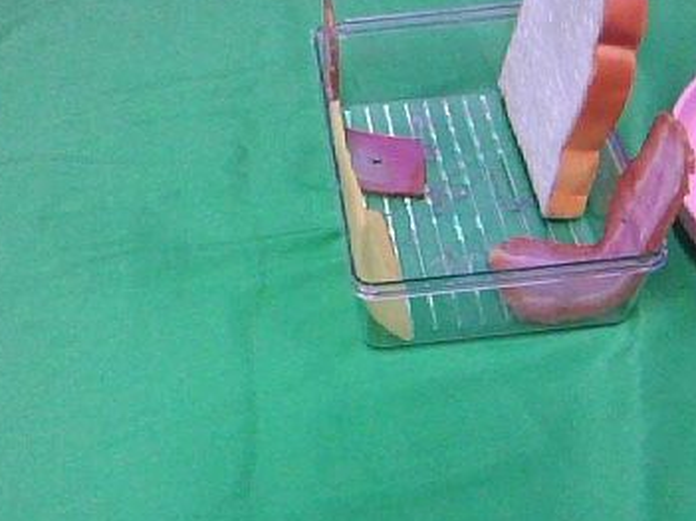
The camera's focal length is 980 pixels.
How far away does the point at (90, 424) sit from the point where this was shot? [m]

Estimated at 0.421 metres.

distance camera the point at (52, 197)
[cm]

About 51.5 centimetres.

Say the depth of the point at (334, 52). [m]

Close to 0.500 metres.

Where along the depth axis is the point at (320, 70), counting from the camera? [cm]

It's about 50.3 centimetres away.

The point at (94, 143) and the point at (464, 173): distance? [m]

~0.205 metres

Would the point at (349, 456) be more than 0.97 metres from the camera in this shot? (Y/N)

N

